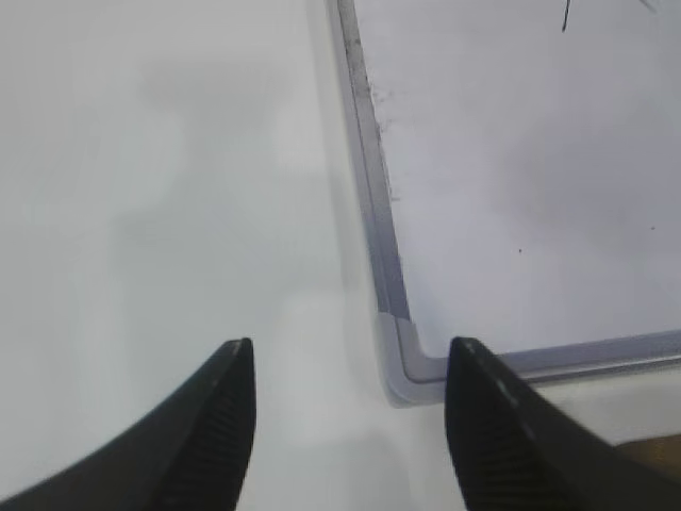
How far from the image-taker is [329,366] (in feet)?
0.937

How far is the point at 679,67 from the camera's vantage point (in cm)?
33.3

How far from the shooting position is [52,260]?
31.3 centimetres

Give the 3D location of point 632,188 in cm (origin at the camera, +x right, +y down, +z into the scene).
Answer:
(16.9, -2.9, 30.5)

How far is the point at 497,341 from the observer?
27.8cm

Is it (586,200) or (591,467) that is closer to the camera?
(591,467)

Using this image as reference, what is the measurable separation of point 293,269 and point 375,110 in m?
0.114

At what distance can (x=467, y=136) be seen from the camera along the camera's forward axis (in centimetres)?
32.2

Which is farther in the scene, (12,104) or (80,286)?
(12,104)

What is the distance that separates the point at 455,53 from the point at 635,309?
188 mm

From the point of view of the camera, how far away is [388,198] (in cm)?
31.0

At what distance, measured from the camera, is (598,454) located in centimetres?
7.4

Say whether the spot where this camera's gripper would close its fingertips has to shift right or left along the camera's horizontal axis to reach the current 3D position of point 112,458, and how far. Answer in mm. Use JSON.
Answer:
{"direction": "left", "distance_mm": 33}

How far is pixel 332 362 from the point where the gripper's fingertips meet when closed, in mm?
170

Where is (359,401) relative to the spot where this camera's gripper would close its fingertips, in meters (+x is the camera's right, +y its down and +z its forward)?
(0.008, 0.055, 0.158)

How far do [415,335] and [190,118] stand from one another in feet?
0.656

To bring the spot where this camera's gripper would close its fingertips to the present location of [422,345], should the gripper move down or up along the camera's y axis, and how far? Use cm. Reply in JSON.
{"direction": "down", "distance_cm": 2.5}

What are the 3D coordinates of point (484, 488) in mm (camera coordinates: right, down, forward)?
(26, 44, 94)

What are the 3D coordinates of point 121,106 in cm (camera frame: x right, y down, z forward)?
(-14.4, -8.7, 34.8)

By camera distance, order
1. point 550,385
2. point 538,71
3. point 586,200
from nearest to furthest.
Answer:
point 550,385
point 586,200
point 538,71

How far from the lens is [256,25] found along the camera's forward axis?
14.46 inches

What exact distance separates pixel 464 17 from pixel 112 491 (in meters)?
0.356

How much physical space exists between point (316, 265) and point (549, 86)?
7.27 inches

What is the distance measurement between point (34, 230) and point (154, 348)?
0.358 ft

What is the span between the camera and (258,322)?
0.295 metres

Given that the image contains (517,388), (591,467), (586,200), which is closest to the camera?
(591,467)
